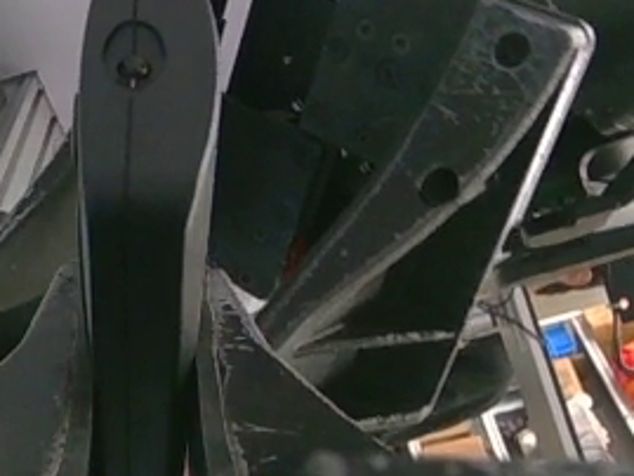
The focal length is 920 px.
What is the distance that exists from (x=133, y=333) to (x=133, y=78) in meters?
0.03

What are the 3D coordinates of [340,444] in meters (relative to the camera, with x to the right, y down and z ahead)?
(0.002, 0.018, 0.087)

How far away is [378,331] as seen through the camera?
223mm

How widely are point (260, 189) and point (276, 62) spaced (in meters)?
0.04

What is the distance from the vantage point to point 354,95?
0.24m

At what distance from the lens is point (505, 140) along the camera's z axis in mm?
201

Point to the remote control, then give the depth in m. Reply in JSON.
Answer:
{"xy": [147, 159], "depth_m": 0.087}

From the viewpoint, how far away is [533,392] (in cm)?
112.4

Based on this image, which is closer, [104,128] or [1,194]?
[104,128]

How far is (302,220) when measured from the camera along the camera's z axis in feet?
0.83

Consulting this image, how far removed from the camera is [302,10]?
256 mm

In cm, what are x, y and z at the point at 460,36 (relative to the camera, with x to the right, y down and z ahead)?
(3.1, -4.4, 20.6)

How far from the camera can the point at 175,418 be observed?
10.5cm

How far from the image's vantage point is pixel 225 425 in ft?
0.30

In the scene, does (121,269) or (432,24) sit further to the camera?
(432,24)

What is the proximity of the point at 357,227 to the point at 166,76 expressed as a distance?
11.6 cm

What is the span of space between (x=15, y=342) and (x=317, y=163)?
0.36 metres

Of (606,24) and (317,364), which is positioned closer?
(317,364)
